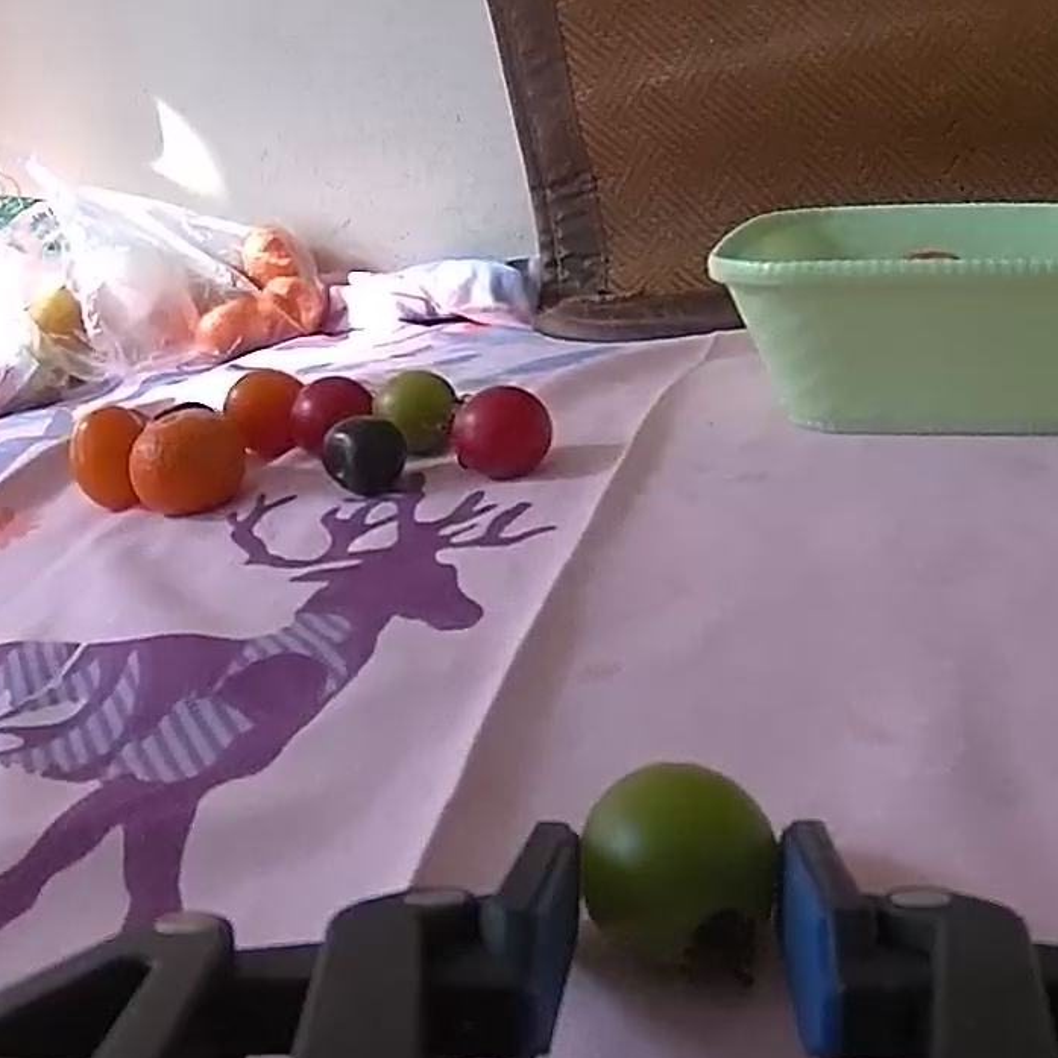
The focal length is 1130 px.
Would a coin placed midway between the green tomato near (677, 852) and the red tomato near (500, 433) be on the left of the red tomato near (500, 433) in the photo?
No.
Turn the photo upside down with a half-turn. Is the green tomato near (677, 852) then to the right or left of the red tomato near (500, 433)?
Left.
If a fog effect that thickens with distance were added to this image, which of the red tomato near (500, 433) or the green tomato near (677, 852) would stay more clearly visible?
The green tomato.
